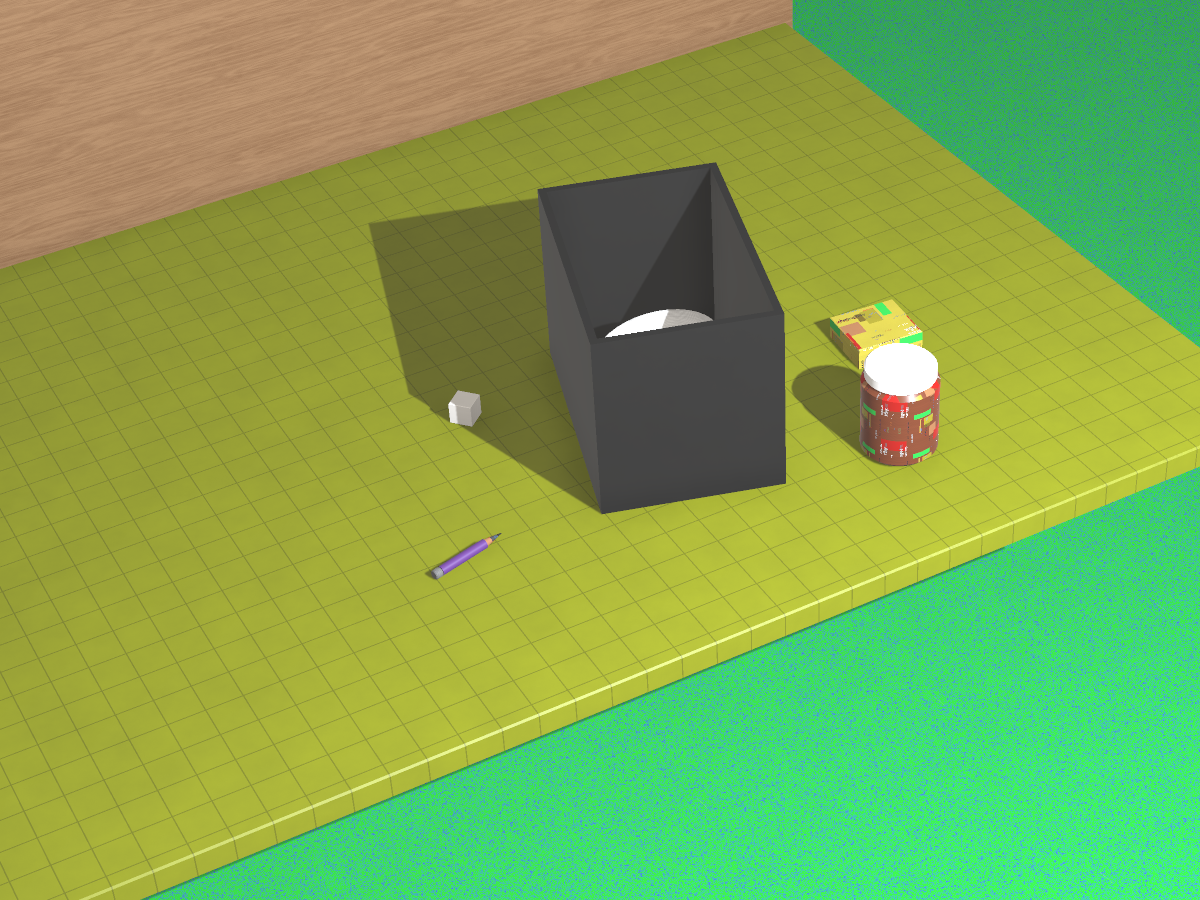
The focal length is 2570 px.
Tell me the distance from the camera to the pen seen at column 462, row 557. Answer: About 2.65 m.
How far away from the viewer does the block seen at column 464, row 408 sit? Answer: About 2.82 m.
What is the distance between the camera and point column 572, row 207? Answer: About 2.81 m.
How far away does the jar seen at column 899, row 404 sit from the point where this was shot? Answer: About 2.68 m.
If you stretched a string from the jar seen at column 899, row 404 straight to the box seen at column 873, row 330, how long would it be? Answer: About 0.23 m.
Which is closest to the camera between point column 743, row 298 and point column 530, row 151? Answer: Point column 743, row 298.
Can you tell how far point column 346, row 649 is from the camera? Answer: About 2.56 m.
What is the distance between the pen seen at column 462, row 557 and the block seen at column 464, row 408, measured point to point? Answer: About 0.23 m.
